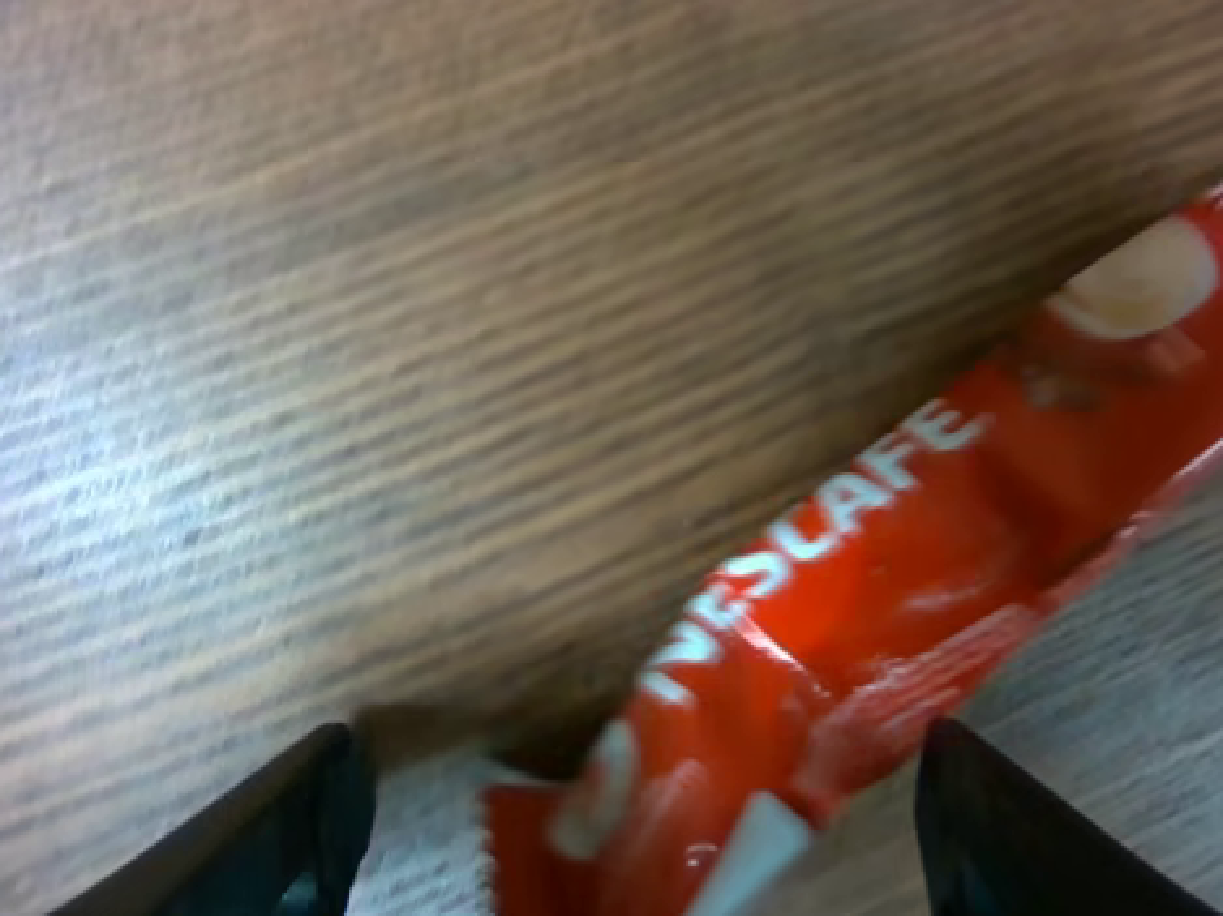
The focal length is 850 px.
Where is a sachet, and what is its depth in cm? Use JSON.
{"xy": [981, 520], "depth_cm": 9.3}
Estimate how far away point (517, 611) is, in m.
0.10
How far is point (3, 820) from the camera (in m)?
0.10
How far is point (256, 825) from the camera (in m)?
0.07
